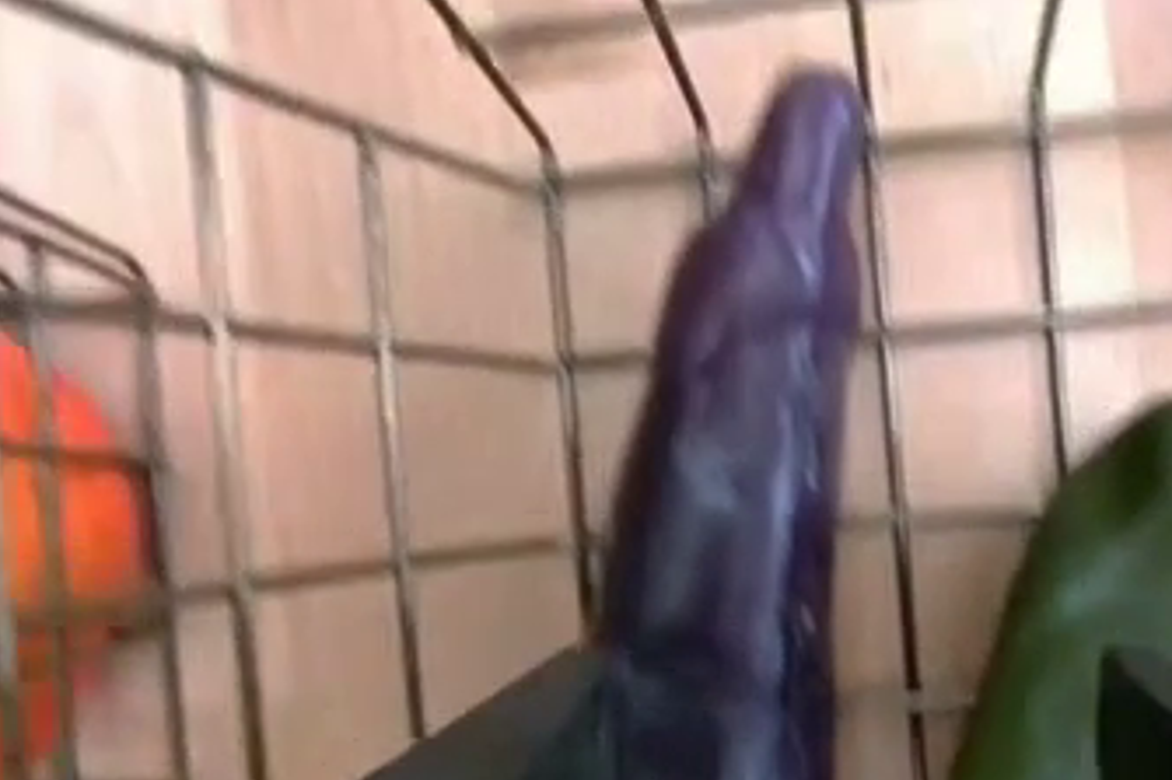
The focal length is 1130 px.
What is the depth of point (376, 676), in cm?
18.9
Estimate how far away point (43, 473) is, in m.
0.158
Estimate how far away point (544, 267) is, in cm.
18.2
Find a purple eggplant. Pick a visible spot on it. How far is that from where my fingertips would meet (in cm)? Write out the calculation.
Where the fingertips would meet: pixel (852, 720), depth ~ 10.9 cm
Purple eggplant: pixel (732, 564), depth ~ 14.5 cm
Ahead = object depth - fingertip depth = 14.5 - 10.9 = 3.6 cm
Right of the fingertips ~ -1.2 cm
Down from the fingertips ~ -1.4 cm
Total distance = sqrt(ahead**2 + right**2 + down**2) = sqrt(3.6**2 + (-1.2)**2 + (-1.4)**2) = 4.0 cm
